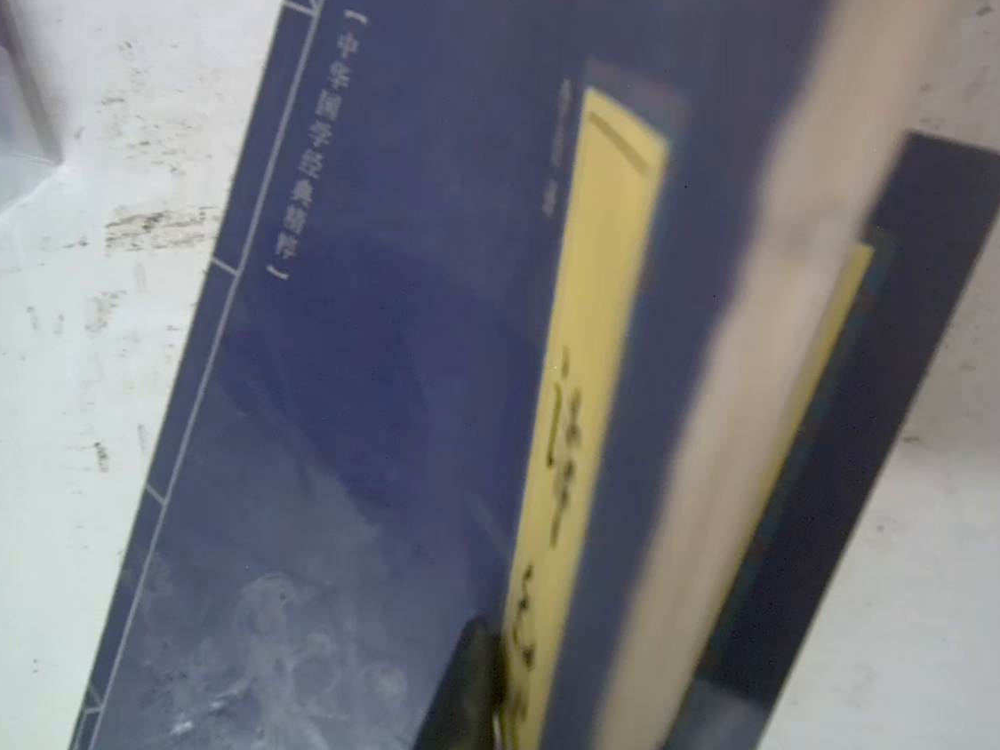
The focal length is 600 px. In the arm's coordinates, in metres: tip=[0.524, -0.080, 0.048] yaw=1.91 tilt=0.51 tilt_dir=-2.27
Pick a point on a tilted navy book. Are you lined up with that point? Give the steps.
Tilted navy book: pixel (406, 337)
Spot straight below the gripper: (574, 549)
Offset right in the image ≈ -0.025 m
Offset up in the image ≈ 0.045 m
Image right, in the arm's axes = (cos(yaw), sin(yaw)) = (cos(1.91), sin(1.91)) = (-0.333, 0.943)
Image up, in the arm's axes = (-sin(yaw), cos(yaw)) = (-0.943, -0.333)
Move = offset right × image right + offset up × image up = -0.025 × (-0.333, 0.943) + 0.045 × (-0.943, -0.333) = (-0.034, -0.039) m
Goal = tip + move = (0.524, -0.080) + (-0.034, -0.039) = (0.490, -0.119) m
Length of the move = √((-0.034)² + (-0.039)²) = 0.052 m
Lined up (within 0.02 m)? 0.052 ≥ 0.02, so no
